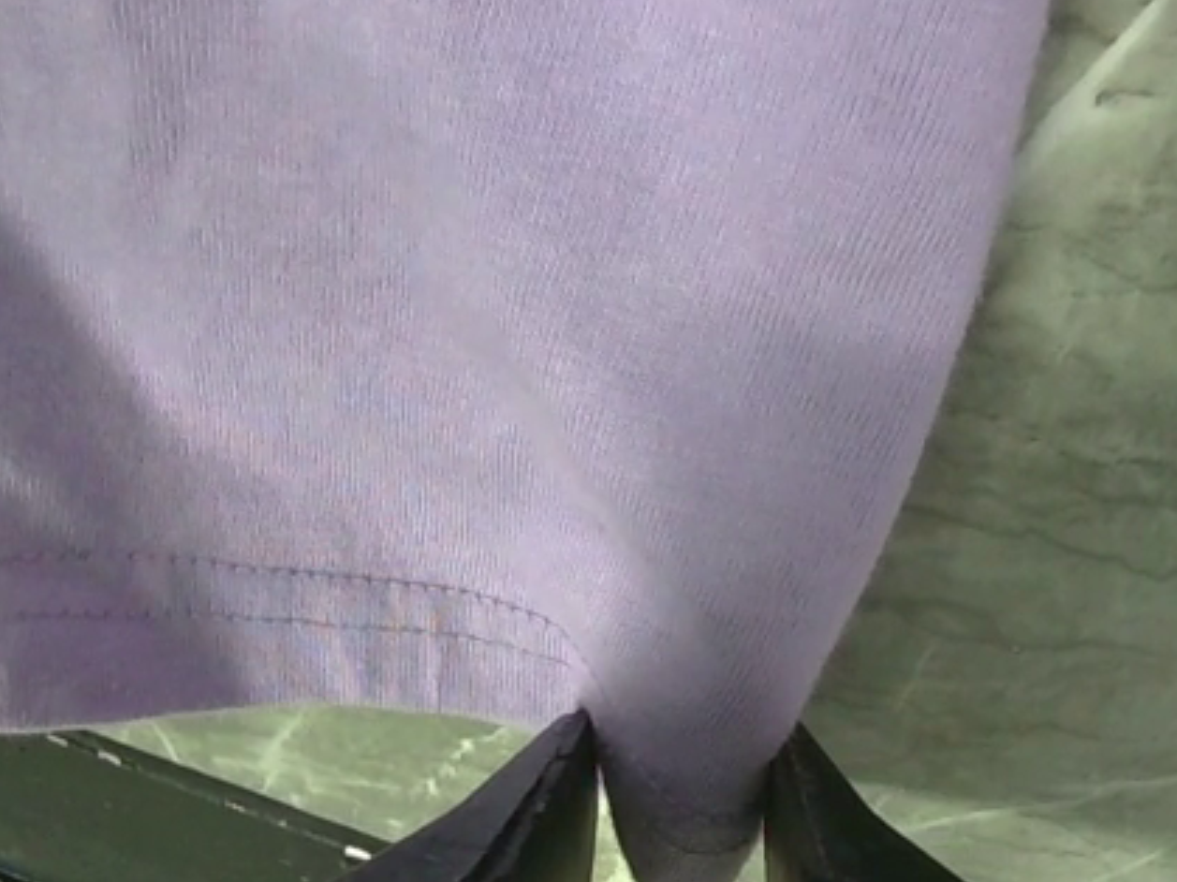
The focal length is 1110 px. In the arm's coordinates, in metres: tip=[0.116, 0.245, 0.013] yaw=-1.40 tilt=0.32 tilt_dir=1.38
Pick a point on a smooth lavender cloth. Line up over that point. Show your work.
Smooth lavender cloth: at (417, 324)
Spot straight below the gripper: (676, 743)
Offset right in the image ≈ -0.028 m
Offset up in the image ≈ 0.058 m
Image right, in the arm's axes = (cos(yaw), sin(yaw)) = (cos(-1.40), sin(-1.40)) = (0.170, -0.985)
Image up, in the arm's axes = (-sin(yaw), cos(yaw)) = (0.985, 0.170)
Move = offset right × image right + offset up × image up = -0.028 × (0.170, -0.985) + 0.058 × (0.985, 0.170) = (0.052, 0.037) m
Target = tip + move = (0.116, 0.245) + (0.052, 0.037) = (0.168, 0.282) m
Length of the move = √(0.052² + 0.037²) = 0.064 m
Already lined up (within 0.02 m)? 0.064 ≥ 0.02, so no
